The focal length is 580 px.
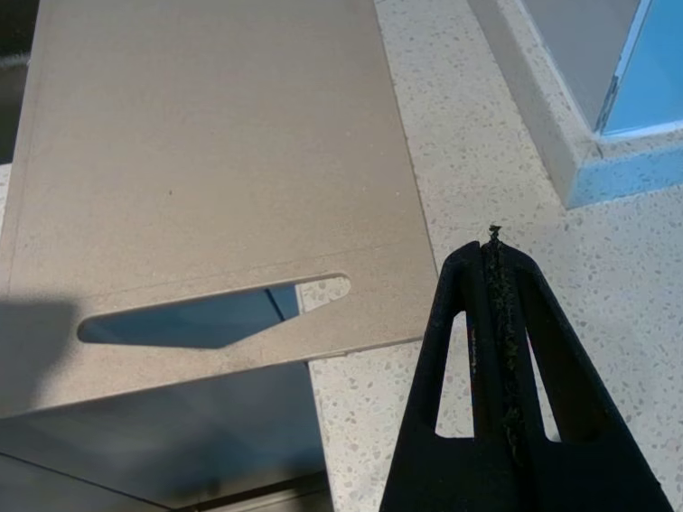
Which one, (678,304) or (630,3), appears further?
(678,304)

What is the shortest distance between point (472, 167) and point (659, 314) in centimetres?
14.6

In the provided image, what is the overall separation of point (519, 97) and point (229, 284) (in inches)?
8.74

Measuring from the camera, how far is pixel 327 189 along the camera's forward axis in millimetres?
374

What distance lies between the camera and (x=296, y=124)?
0.404 m

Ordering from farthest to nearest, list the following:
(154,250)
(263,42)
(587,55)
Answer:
(263,42) > (154,250) > (587,55)

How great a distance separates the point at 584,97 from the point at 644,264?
103 mm

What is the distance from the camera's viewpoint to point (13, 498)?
30.87 inches

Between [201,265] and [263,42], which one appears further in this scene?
[263,42]

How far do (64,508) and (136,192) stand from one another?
0.691 metres

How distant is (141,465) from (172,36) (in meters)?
0.556

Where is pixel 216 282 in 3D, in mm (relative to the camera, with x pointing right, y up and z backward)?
(-70, -16, -350)

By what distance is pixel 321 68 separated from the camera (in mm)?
429

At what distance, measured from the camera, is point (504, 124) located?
38.6 centimetres

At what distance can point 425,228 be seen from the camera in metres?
0.351

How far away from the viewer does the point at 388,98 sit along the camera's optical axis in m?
0.408

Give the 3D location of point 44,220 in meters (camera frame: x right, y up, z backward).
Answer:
(-0.179, 0.021, -0.387)

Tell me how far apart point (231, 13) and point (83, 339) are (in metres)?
0.267

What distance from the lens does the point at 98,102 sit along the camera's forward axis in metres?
0.435

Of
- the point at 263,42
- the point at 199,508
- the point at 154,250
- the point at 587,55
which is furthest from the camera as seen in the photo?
the point at 199,508

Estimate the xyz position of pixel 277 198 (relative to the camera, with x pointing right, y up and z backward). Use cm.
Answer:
(-3.8, 3.6, -37.5)

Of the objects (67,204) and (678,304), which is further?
(67,204)

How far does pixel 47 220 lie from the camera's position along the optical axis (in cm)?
38.7
